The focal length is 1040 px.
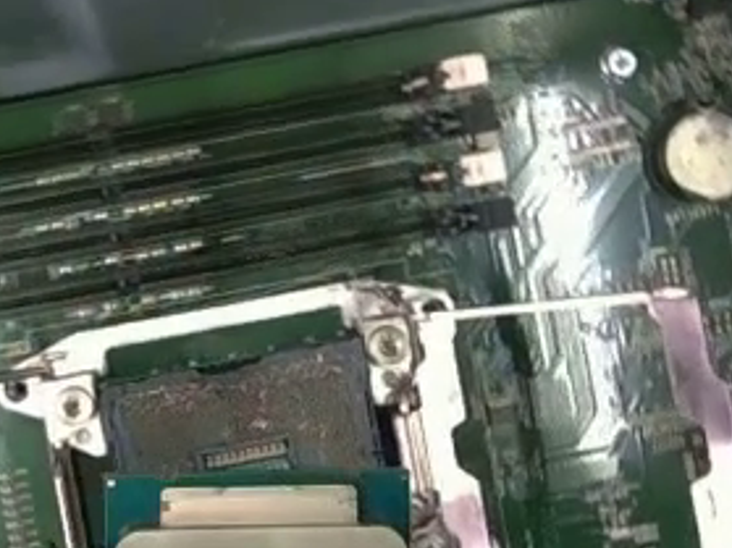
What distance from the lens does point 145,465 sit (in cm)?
22.5

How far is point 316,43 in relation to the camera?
0.231 m

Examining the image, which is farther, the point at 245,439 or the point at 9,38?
the point at 245,439

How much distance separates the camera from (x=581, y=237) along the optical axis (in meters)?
0.246

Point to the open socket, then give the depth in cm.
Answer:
(240, 402), 23.0 cm

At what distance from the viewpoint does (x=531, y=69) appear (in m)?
0.242

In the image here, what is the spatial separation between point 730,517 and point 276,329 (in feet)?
0.312

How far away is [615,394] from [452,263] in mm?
48

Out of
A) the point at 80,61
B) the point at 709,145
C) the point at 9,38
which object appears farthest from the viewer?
the point at 709,145

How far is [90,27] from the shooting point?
168mm

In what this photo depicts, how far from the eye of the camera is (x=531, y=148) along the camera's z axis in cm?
24.2

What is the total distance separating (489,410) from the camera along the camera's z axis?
0.244m

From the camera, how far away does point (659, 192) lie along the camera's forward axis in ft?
0.815

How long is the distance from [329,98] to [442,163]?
0.029 metres

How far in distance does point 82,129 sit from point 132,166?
1.4cm

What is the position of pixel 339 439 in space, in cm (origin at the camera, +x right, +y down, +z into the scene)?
(-0.6, 3.6, 23.4)

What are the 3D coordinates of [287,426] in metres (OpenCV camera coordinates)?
(-0.018, 0.033, 0.232)

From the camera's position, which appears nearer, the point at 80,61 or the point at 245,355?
the point at 80,61
